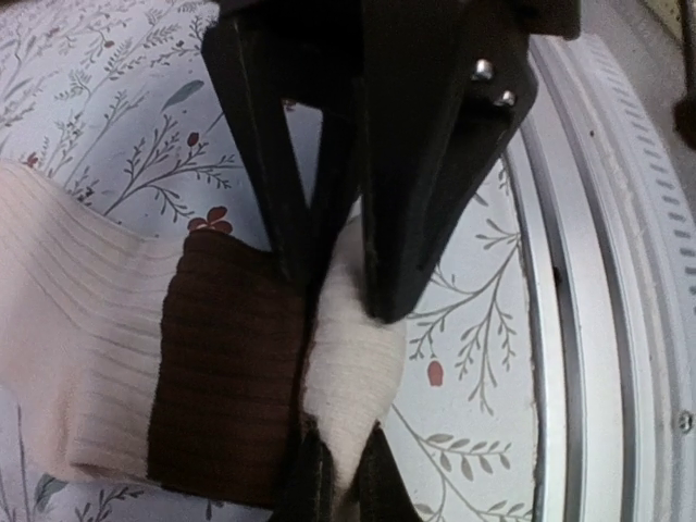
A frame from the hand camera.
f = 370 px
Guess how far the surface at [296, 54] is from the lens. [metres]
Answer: 0.093
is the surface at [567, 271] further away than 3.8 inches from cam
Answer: yes
